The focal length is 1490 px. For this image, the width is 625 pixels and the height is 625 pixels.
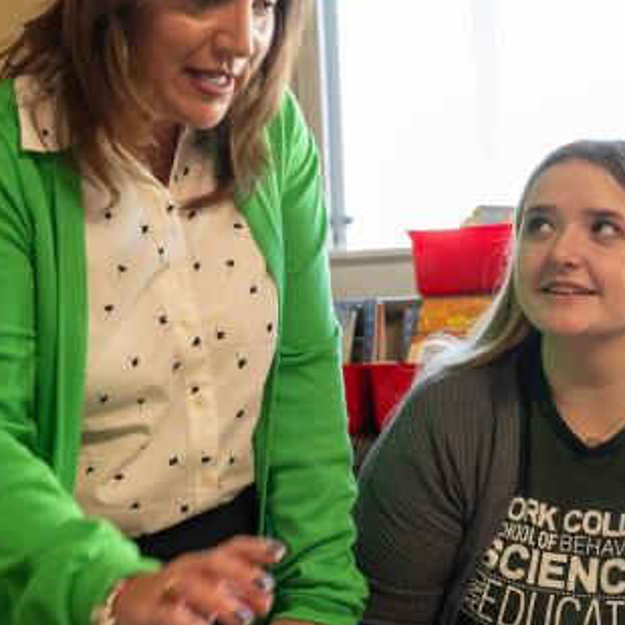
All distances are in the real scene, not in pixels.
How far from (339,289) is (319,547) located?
2.34 meters

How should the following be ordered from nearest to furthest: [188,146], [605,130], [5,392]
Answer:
[5,392], [188,146], [605,130]

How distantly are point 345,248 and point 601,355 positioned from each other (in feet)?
6.96

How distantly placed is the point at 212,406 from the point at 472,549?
46 centimetres

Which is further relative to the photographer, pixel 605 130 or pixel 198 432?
pixel 605 130

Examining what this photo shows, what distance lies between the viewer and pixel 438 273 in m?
2.95

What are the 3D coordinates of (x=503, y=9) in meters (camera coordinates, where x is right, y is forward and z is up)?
(0.47, 3.84, 0.76)

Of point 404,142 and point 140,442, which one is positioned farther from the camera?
point 404,142

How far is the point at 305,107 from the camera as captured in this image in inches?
159

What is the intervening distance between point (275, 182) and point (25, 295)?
0.35m

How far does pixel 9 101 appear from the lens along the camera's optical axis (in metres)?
1.43

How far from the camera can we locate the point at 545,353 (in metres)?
1.96

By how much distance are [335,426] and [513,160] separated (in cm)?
234

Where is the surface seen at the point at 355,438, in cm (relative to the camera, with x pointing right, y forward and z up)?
(8, 294, -25)

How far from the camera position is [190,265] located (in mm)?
1524

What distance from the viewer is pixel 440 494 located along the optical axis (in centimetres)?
186

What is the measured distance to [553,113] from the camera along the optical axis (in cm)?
381

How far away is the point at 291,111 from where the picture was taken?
1.68 metres

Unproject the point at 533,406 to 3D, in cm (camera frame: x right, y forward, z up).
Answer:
(28, 191, -12)

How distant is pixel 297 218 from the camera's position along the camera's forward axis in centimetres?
164

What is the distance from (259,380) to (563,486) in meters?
0.46

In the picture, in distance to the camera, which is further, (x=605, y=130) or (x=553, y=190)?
(x=605, y=130)

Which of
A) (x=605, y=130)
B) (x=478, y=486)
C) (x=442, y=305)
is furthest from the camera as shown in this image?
(x=605, y=130)
